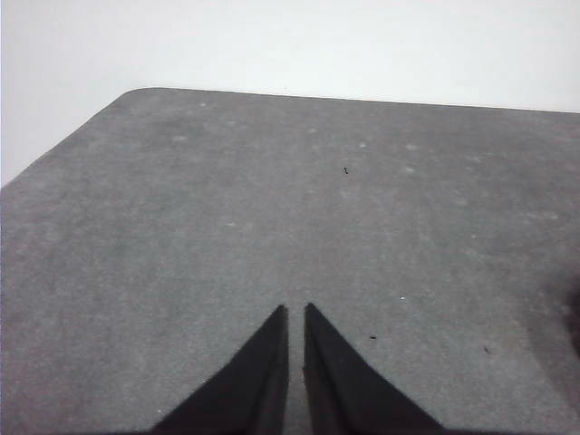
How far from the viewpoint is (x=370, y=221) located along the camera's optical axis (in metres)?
0.39

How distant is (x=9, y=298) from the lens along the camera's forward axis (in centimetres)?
28.5

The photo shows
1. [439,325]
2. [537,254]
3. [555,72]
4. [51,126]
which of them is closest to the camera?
[439,325]

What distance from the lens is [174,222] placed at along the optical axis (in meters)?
0.37

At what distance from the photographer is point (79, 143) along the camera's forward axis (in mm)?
505

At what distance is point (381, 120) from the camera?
0.63 m

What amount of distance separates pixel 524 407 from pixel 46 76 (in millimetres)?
782

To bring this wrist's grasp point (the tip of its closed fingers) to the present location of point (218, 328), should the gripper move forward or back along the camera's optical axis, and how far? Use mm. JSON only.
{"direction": "forward", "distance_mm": 149}

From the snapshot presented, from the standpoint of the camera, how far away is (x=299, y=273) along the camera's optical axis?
1.060 feet

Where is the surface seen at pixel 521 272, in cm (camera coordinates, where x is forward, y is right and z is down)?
(33.8, 18.3, 4.4)

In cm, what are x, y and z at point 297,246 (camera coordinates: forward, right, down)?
(35.2, 0.1, 2.5)

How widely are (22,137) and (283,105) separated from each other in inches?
18.70

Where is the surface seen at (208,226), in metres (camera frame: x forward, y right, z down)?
(0.371, -0.079, 0.007)

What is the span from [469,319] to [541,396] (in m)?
0.06

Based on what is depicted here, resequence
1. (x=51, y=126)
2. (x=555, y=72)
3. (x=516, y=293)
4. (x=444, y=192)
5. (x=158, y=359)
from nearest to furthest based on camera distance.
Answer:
(x=158, y=359) < (x=516, y=293) < (x=444, y=192) < (x=555, y=72) < (x=51, y=126)

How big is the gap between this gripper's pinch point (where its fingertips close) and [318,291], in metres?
0.19

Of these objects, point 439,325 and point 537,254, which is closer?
point 439,325

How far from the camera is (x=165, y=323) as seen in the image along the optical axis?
0.27 m

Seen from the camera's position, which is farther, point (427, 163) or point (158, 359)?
point (427, 163)

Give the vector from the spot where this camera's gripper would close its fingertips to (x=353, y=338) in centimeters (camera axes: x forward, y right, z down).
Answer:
(14.8, 3.7, 5.0)

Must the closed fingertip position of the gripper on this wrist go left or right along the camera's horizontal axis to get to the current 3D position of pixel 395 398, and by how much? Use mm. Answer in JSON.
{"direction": "right", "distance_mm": 17}

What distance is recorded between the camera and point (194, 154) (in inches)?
19.50

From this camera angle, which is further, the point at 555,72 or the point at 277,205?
the point at 555,72

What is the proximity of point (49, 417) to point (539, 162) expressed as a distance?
566 millimetres

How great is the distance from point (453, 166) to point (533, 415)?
330 mm

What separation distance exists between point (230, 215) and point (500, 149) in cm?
39.0

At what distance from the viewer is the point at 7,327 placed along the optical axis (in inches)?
10.42
